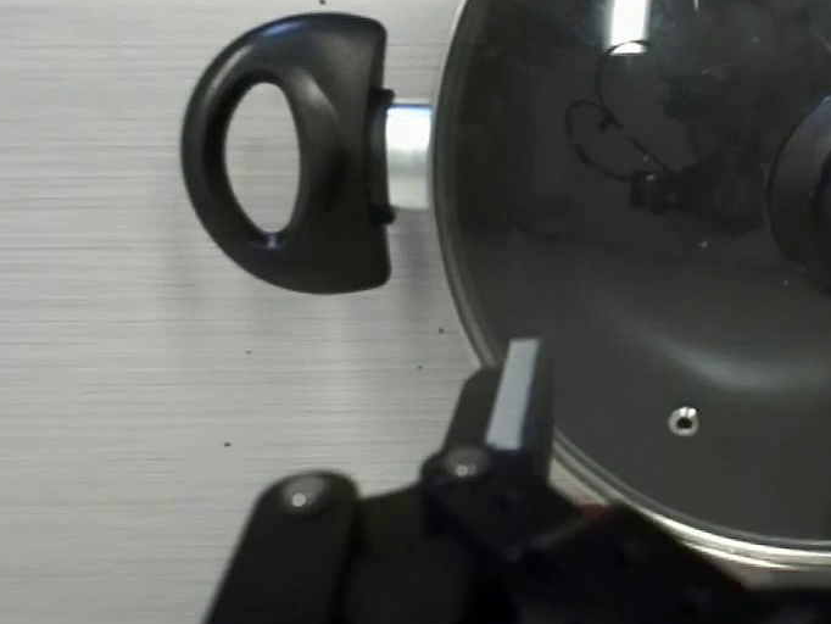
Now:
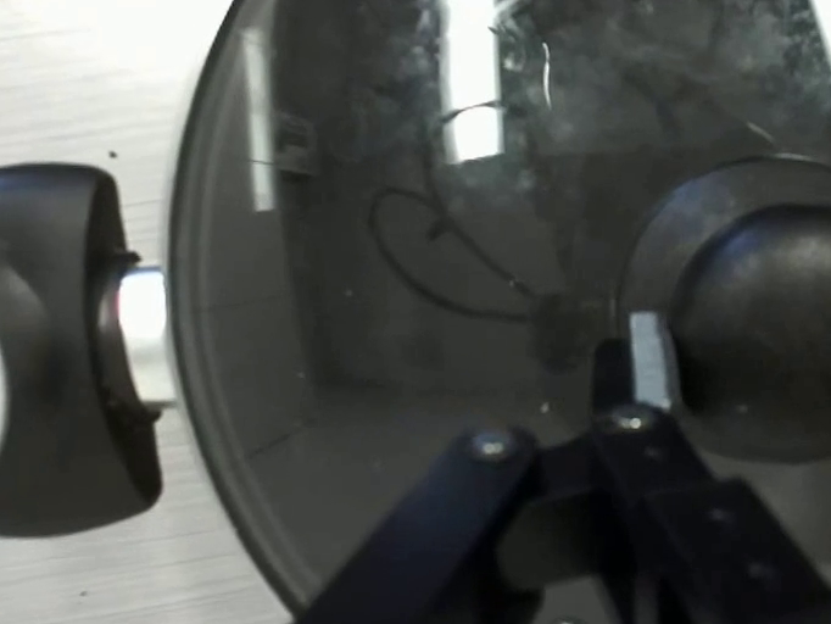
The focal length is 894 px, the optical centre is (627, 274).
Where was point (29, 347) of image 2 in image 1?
[324, 153]
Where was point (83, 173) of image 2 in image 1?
[371, 24]
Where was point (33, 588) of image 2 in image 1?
[223, 344]
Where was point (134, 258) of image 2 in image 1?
[391, 96]
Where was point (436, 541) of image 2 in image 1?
on the gripper
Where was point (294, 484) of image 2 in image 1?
[497, 280]
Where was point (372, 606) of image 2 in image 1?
on the gripper
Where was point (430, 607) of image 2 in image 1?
on the gripper
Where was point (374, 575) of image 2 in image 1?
on the gripper
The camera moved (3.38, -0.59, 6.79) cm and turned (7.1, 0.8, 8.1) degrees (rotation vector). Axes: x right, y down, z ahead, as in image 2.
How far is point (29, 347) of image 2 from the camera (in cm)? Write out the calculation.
Same point in image 1: (324, 153)
Lens distortion: small
Corrected for the turn = (324, 153) rotated by (-7.1, -0.8, -8.1) degrees = (306, 308)
Shift in x = 306 - 29 = 277 px
Pixels from centre = 306 - 627 = -321 px
Depth = (focal length · move right - pixels from centre · move ahead) / shift = (894 · 3.38 - (-321) · 6.79) / 277 = (3021.72 - (-2179.59)) / 277 = 5201.31 / 277 = 18.8 cm
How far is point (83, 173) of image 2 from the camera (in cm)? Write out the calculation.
Same point in image 1: (371, 24)
Lens distortion: small
Corrected for the turn = (371, 24) rotated by (-7.1, -0.8, -8.1) degrees = (339, 177)
Shift in x = 339 - 83 = 256 px
Pixels from centre = 339 - 627 = -288 px
Depth = (focal length · move right - pixels from centre · move ahead) / shift = (894 · 3.38 - (-288) · 6.79) / 256 = (3021.72 - (-1955.52)) / 256 = 4977.24 / 256 = 19.4 cm
